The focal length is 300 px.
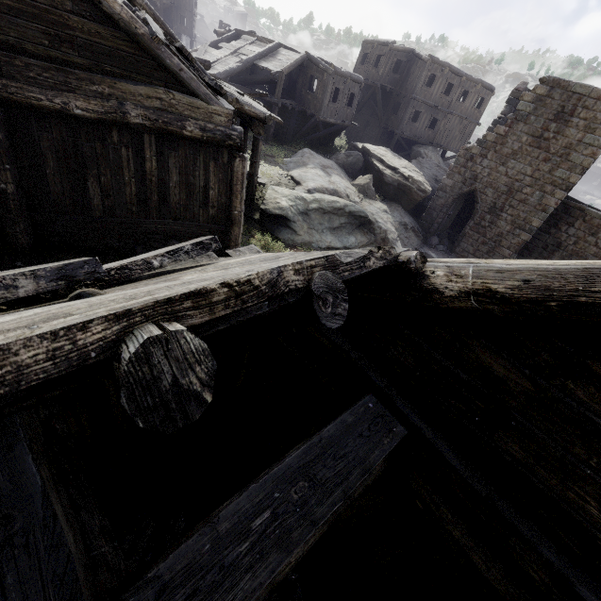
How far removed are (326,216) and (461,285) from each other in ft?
44.2

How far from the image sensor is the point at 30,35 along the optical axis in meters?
5.29

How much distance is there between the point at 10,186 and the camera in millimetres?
6113

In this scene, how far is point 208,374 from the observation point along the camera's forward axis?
95cm

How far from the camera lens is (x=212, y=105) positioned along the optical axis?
22.6ft

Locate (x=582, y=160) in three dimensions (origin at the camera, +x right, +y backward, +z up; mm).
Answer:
(13905, -14870, 6891)

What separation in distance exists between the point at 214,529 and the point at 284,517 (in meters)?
0.36

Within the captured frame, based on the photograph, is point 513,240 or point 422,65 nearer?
point 513,240

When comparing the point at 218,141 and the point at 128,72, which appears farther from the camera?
the point at 218,141

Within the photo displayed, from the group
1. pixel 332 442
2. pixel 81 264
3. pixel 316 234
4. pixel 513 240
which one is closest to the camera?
pixel 81 264

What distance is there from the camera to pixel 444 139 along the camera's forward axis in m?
30.2

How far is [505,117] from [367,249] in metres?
24.3

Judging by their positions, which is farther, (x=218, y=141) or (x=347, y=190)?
(x=347, y=190)

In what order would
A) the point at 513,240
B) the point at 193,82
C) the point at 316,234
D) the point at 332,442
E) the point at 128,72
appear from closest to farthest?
the point at 332,442, the point at 128,72, the point at 193,82, the point at 316,234, the point at 513,240

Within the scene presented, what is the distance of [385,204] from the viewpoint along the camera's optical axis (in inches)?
746

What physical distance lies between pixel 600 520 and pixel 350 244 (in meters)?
13.8

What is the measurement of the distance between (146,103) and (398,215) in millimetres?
15608

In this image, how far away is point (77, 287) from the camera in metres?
2.00

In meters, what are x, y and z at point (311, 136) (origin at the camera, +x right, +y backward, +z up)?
(0.90, -24.14, 13.13)

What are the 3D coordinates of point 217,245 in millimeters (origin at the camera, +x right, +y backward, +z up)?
(-845, -3074, 558)

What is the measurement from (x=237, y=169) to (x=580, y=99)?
1750 cm

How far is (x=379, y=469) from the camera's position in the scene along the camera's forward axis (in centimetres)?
251

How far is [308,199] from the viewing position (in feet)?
46.5
